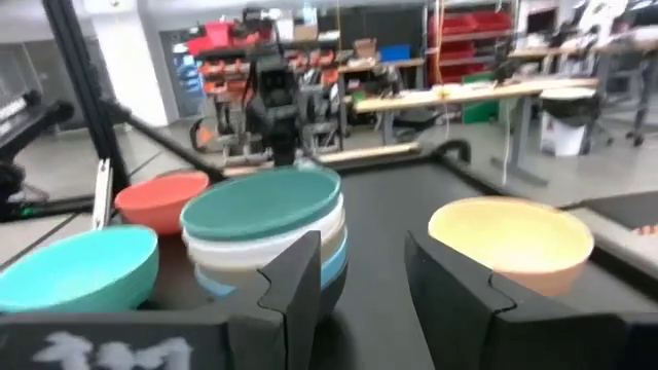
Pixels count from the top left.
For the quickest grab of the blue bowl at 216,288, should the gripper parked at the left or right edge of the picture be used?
Left.
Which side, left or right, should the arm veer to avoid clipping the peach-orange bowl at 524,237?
Left.
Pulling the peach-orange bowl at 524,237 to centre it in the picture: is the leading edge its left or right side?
Left.
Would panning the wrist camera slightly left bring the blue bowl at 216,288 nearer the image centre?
Yes.
